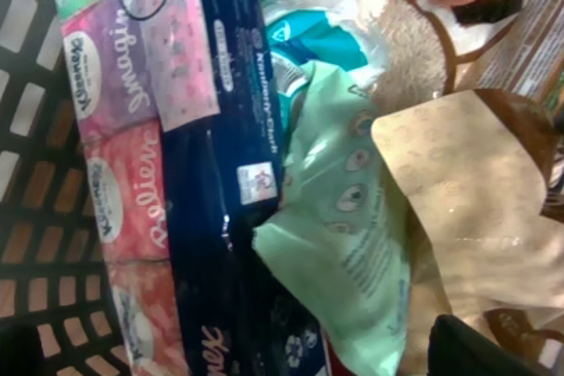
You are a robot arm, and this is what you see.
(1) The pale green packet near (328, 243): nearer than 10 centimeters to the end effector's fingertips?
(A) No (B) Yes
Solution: B
